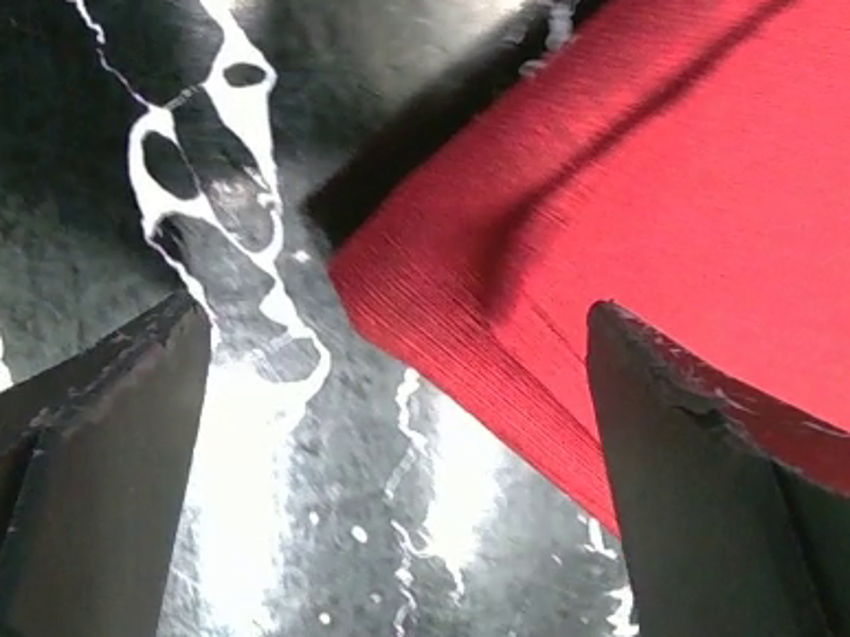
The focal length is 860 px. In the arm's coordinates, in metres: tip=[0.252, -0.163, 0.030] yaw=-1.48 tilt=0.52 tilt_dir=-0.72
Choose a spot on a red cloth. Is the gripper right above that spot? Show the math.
Red cloth: pixel (822, 152)
Going straight down, the gripper lands at: (393, 307)
Error right in the image ≈ 0.096 m
Error up in the image ≈ 0.014 m
Image right, in the arm's axes = (cos(yaw), sin(yaw)) = (cos(-1.48), sin(-1.48)) = (0.091, -0.996)
Image up, in the arm's axes = (-sin(yaw), cos(yaw)) = (0.996, 0.091)
Move = error right × image right + error up × image up = 0.096 × (0.091, -0.996) + 0.014 × (0.996, 0.091) = (0.023, -0.094) m
Target = tip + move = (0.252, -0.163) + (0.023, -0.094) = (0.275, -0.257) m
Distance to move = √(0.023² + (-0.094)²) = 0.097 m
Lined up (within 0.02 m)? 0.097 ≥ 0.02, so no
